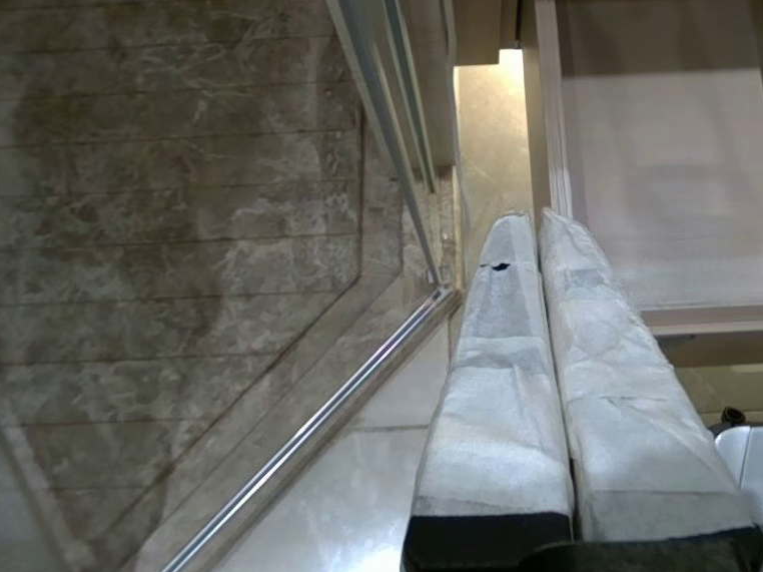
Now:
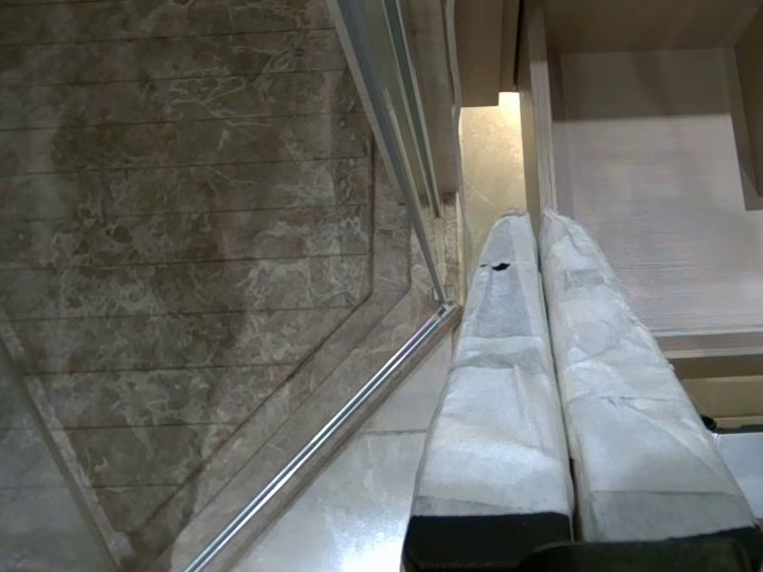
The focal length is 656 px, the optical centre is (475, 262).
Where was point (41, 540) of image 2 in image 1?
out of view
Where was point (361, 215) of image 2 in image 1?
[349, 192]
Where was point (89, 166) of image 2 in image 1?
[54, 140]
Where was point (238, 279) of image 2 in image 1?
[214, 262]
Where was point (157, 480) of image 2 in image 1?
[122, 482]
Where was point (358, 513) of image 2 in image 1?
[345, 518]
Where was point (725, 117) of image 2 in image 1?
[754, 72]
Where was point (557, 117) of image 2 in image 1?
[564, 72]
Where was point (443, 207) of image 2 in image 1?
[438, 182]
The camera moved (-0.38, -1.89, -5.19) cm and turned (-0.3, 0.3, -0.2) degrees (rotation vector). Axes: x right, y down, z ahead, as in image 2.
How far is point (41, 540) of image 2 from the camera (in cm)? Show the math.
Match in image 1: out of view, so can't triangulate
Estimated depth: about 51.3 cm
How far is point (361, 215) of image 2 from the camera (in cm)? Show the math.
Match in image 1: (349, 192)
Lens distortion: small
Corrected for the turn = (349, 192) rotated by (0.3, -0.3, 0.2) degrees = (346, 188)
Parallax in y = 188 - 215 = -27 px
Pixels from centre = 188 - 262 = -74 px
Depth = (focal length * move down - pixels from centre * move ahead) / parallax = (656 * (-1.89) - (-74) * (-5.19)) / (-27) = (-1239.84 - 384.06) / (-27) = -1623.9 / (-27) = 60.1 cm
